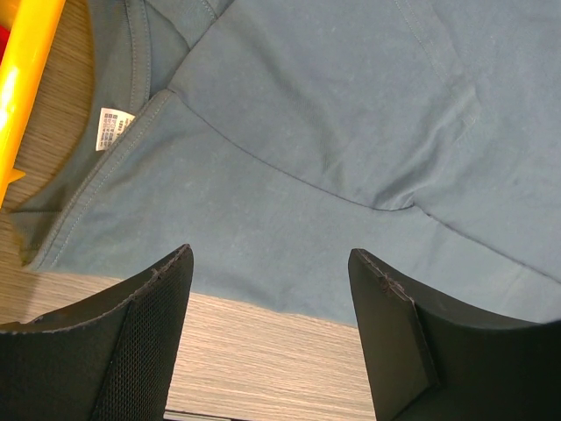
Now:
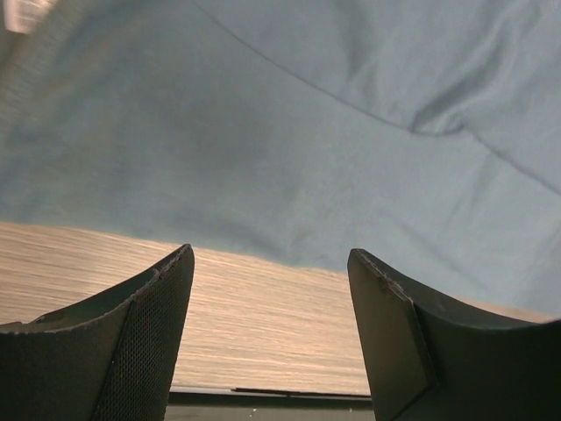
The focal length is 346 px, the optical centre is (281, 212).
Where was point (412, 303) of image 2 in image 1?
on the gripper
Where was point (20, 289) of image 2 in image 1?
hidden
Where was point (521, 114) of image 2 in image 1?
[462, 194]
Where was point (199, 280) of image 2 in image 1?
[205, 321]
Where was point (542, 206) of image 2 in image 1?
[491, 266]
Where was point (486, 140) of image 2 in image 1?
[435, 214]
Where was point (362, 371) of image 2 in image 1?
[343, 408]
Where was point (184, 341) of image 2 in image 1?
[189, 372]
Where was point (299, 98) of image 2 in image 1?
[285, 187]
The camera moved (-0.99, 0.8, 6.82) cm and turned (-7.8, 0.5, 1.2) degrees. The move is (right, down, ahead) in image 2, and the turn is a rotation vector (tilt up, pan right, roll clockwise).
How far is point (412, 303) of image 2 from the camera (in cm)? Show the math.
Match in image 1: it moves with the camera, so can't triangulate
Depth by eye ≈ 8.5 cm
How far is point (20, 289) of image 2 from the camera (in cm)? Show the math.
Match in image 1: hidden, so can't triangulate
Depth by eye ≈ 18.4 cm
